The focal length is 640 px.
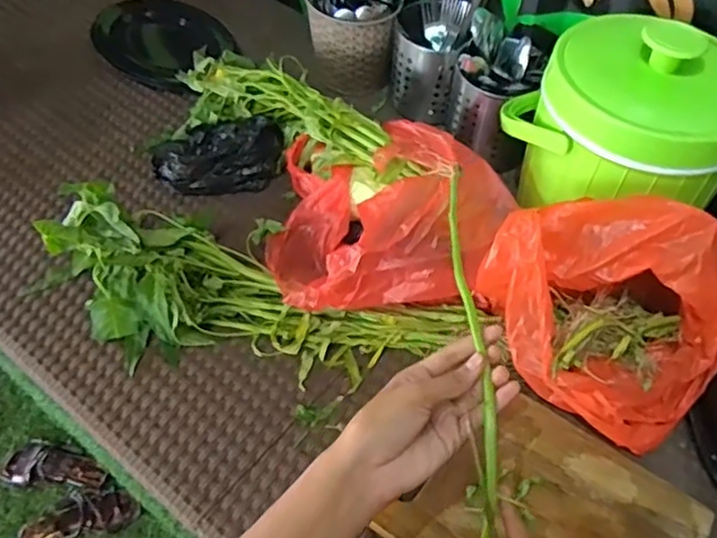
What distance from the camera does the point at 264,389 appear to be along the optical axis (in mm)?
676

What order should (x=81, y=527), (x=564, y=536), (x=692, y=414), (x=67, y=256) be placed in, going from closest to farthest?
(x=564, y=536) < (x=692, y=414) < (x=67, y=256) < (x=81, y=527)

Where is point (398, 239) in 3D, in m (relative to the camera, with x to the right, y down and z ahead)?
(0.040, -0.030, 0.641)

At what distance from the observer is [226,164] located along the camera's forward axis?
2.710 feet

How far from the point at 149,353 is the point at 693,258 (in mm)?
560

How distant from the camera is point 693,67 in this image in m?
0.62

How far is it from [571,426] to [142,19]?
0.85 metres

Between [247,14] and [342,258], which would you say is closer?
[342,258]

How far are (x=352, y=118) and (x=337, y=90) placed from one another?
0.20 metres

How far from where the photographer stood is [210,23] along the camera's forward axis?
99.4 cm

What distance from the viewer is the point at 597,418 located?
60.3cm

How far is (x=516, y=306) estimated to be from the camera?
62.3 centimetres

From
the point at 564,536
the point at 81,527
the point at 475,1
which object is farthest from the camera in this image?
the point at 81,527

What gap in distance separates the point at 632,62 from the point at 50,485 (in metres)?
1.42

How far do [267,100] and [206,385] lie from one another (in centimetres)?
41.7

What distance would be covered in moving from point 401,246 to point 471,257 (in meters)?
0.08

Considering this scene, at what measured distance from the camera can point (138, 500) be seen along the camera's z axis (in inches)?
55.19

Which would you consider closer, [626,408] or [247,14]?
[626,408]

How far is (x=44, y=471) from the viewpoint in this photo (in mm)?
1440

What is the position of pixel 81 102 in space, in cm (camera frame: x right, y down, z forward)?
(-42.6, -25.7, 100.5)

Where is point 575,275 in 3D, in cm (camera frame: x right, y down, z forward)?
(21.1, 0.6, 60.9)

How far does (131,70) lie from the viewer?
3.328 ft

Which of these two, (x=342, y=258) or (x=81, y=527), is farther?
(x=81, y=527)
